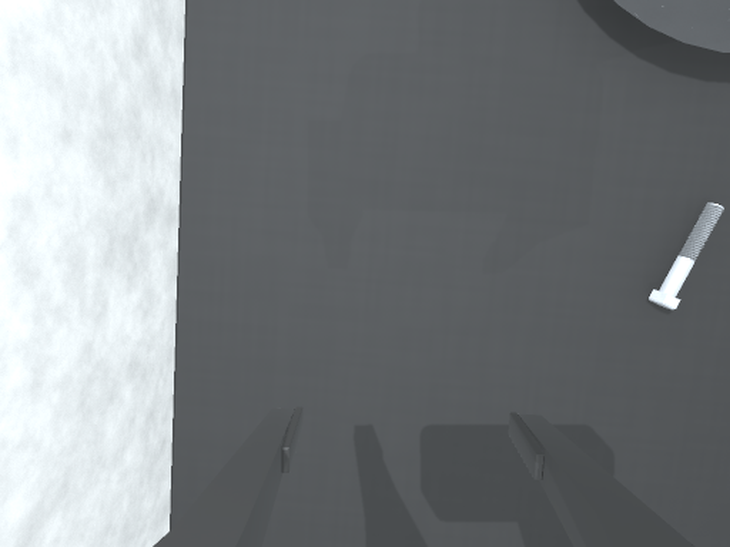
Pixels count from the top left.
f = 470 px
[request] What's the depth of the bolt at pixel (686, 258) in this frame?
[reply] 0.233 metres
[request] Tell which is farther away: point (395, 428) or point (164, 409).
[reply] point (164, 409)
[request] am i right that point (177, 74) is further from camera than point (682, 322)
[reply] yes
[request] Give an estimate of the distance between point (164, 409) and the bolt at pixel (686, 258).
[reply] 0.828 metres
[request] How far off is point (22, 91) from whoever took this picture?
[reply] 0.454 metres
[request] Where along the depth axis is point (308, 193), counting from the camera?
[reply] 0.244 metres
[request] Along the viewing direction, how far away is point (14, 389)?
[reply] 0.475 metres
